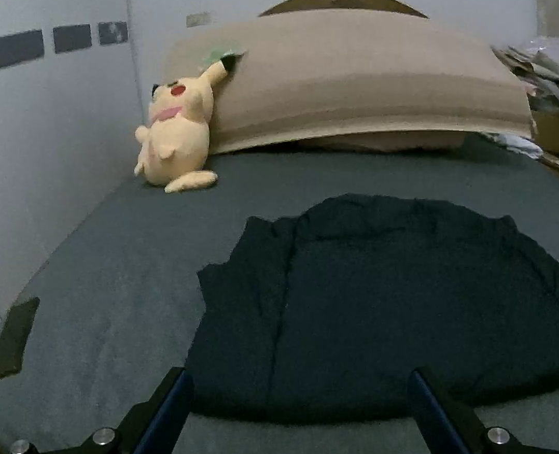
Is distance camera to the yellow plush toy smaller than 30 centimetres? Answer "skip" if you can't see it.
no
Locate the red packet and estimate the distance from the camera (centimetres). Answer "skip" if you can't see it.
skip
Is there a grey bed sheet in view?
yes
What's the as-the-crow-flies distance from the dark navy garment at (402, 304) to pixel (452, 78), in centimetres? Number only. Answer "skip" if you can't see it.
72.4
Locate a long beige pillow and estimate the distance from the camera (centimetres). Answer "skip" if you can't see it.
(350, 81), 77.1 centimetres
